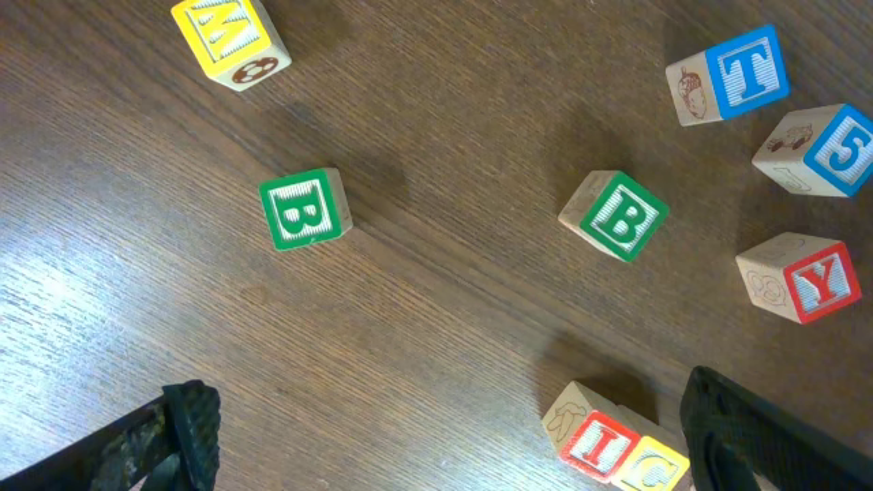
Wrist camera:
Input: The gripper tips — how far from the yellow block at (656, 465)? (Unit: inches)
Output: 6.9 in
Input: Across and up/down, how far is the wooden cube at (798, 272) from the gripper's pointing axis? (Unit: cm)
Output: 16.5 cm to the right, 2.6 cm down
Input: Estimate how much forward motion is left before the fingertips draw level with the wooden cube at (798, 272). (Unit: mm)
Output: 103 mm
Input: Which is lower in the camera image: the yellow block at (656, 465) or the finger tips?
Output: the yellow block at (656, 465)
